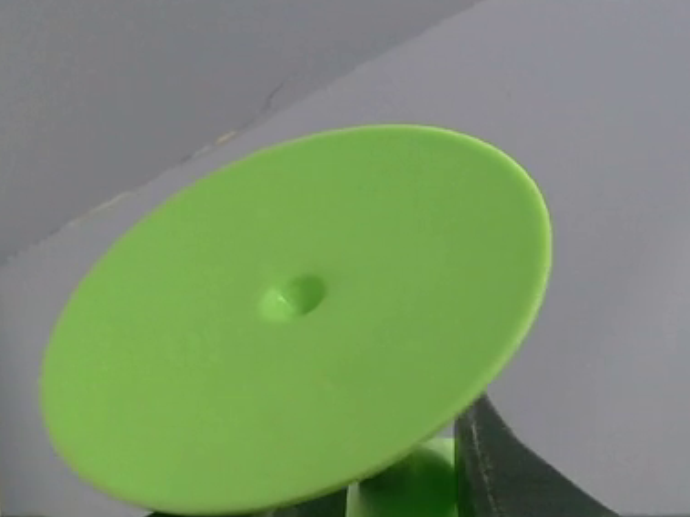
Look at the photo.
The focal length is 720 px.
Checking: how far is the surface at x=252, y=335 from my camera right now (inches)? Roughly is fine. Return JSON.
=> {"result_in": 4}
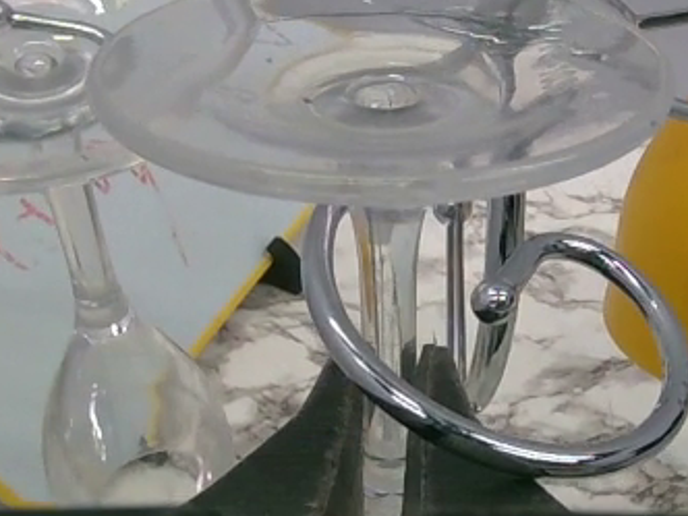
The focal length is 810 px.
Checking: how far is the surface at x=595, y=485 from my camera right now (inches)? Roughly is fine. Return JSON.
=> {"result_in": 18}
